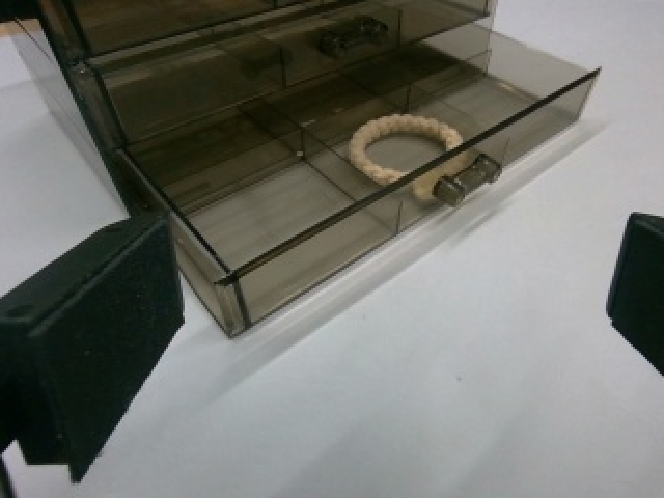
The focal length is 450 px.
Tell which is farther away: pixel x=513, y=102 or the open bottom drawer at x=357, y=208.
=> Pixel x=513, y=102
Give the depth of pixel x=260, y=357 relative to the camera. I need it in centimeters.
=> ~14.7 centimeters
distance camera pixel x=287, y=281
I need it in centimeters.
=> ~15.5 centimeters
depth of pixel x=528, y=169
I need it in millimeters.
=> ~218 millimeters
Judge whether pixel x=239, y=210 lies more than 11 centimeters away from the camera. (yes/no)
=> Yes
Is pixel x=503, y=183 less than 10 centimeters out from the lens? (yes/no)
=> No
